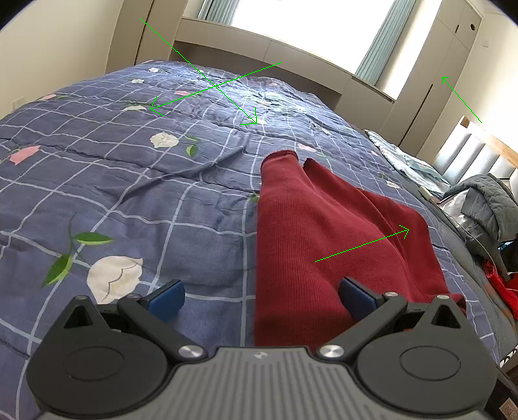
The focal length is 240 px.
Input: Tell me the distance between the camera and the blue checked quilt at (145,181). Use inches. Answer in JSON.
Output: {"estimate_in": 9.3}
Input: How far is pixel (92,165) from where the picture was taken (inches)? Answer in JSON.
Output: {"estimate_in": 8.6}
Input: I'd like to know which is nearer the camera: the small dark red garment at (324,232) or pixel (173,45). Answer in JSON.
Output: {"estimate": "small dark red garment at (324,232)"}
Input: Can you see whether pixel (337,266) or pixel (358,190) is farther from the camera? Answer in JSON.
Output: {"estimate": "pixel (358,190)"}
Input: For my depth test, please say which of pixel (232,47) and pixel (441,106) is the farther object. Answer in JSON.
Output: {"estimate": "pixel (441,106)"}
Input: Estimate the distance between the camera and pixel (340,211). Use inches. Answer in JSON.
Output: {"estimate_in": 8.3}
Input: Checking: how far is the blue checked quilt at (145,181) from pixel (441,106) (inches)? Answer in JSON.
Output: {"estimate_in": 99.2}
